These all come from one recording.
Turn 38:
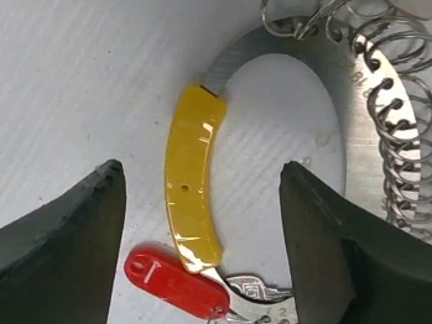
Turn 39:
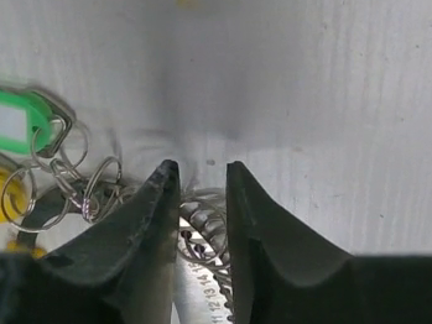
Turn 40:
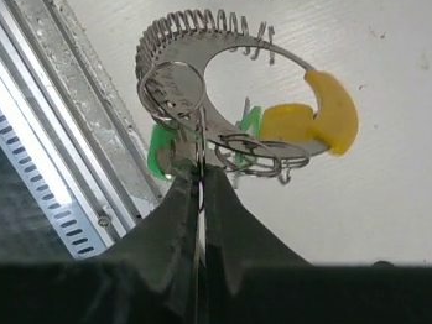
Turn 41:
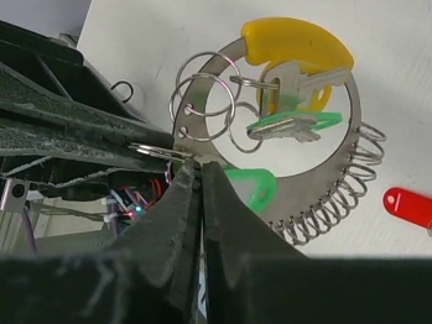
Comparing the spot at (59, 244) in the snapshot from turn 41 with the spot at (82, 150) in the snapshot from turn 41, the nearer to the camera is the spot at (82, 150) in the snapshot from turn 41.
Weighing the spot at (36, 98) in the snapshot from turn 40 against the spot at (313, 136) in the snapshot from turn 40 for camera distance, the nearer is the spot at (313, 136) in the snapshot from turn 40.
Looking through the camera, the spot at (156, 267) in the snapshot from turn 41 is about 3 inches away.
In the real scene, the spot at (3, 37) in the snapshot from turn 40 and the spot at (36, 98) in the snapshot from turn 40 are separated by 2 inches, point to point.
